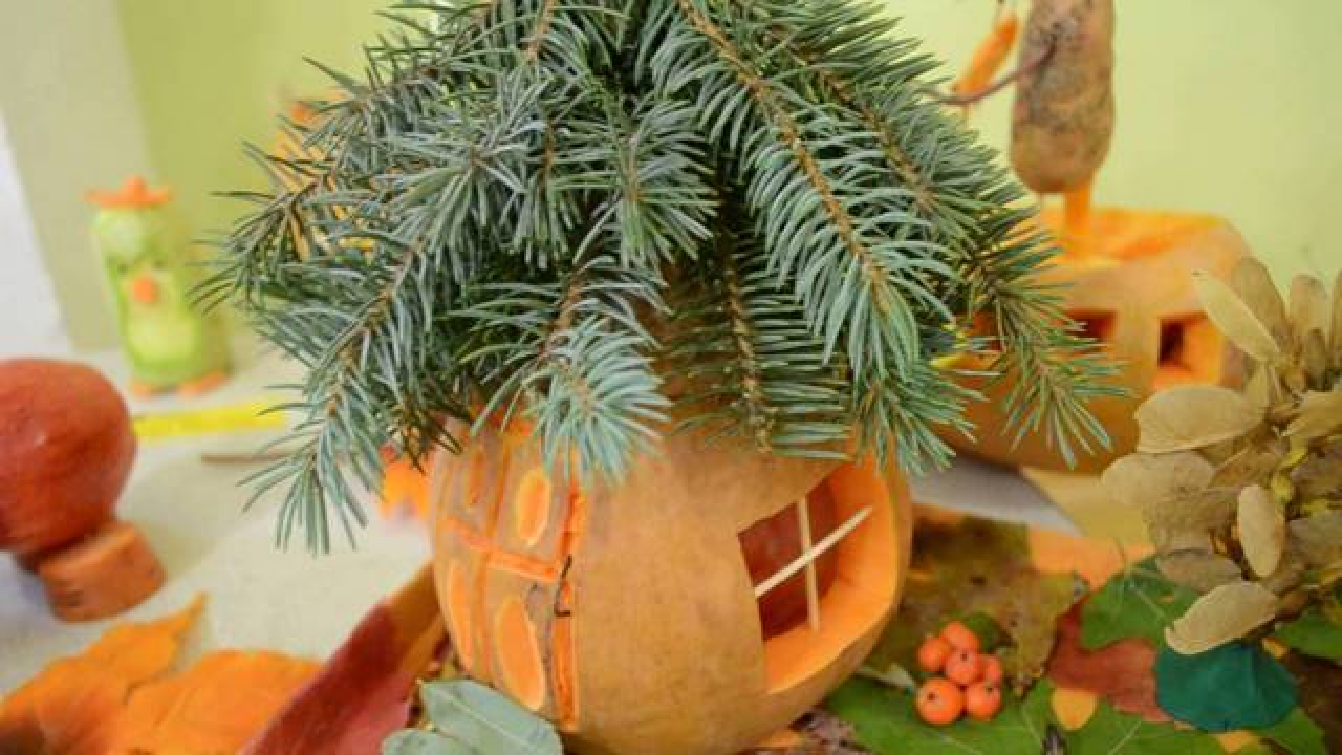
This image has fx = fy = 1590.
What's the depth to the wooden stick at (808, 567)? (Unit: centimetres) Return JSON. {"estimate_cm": 64.0}
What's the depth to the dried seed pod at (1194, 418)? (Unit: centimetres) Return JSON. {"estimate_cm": 60.5}
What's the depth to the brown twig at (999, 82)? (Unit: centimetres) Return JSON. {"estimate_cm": 79.3}
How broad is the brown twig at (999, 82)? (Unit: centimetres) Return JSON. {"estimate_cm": 0.5}
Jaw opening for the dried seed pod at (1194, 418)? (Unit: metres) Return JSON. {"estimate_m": 0.023}
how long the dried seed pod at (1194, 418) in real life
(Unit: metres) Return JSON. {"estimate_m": 0.046}
